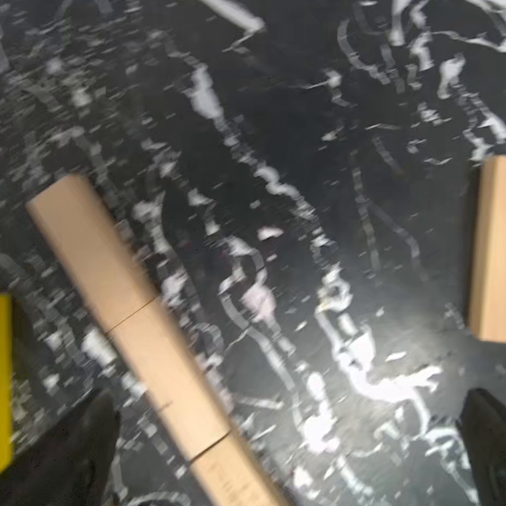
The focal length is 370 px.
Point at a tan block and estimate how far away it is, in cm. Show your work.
Position in the image: (72, 216)
Edges: (52, 185), (132, 313)
Size in pixels = sqrt((132 - 52)^2 + (313 - 185)^2) = 151 px
Actual size ≈ 7.5 cm
Distance = focal length * actual size / size in pixels = 370 * 7.5 / 151 = 18.4 cm
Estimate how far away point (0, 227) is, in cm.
20.3
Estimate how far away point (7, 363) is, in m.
0.20
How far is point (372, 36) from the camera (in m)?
0.20
